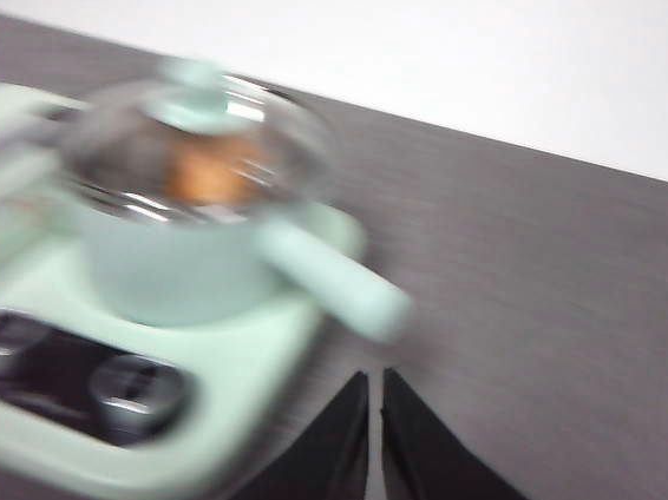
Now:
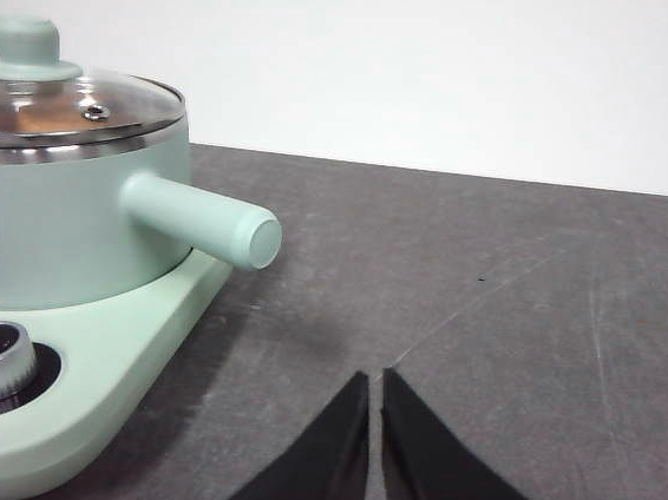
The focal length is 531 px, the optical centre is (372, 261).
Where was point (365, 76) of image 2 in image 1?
[494, 46]
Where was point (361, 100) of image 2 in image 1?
[485, 71]
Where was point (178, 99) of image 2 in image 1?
[317, 134]
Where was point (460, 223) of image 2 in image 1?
[568, 229]
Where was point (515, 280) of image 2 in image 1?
[614, 311]
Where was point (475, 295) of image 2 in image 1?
[569, 326]
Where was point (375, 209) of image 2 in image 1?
[482, 201]
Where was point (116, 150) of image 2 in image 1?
[264, 210]
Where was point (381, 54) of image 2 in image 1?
[516, 26]
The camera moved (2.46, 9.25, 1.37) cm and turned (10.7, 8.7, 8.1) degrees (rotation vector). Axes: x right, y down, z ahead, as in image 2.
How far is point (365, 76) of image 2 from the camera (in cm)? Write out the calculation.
Same point in image 1: (494, 46)
Lens distortion: small
Without the rotation = (494, 46) rotated by (-10.7, -8.7, -8.1) degrees = (385, 149)
Shift in y = 149 - 76 = 73 px
Pixels from centre = 149 - 261 = -112 px
Depth = (focal length * move down - pixels from centre * move ahead) / shift = (531 * 9.25 - (-112) * 1.37) / 73 = (4911.75 - (-153.44)) / 73 = 5065.19 / 73 = 69.4 cm
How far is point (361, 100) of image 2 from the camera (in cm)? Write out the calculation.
Same point in image 1: (485, 71)
Lens distortion: small
Without the rotation = (485, 71) rotated by (-10.7, -8.7, -8.1) degrees = (380, 172)
Shift in y = 172 - 100 = 72 px
Pixels from centre = 172 - 261 = -89 px
Depth = (focal length * move down - pixels from centre * move ahead) / shift = (531 * 9.25 - (-89) * 1.37) / 72 = (4911.75 - (-121.93)) / 72 = 5033.68 / 72 = 69.9 cm
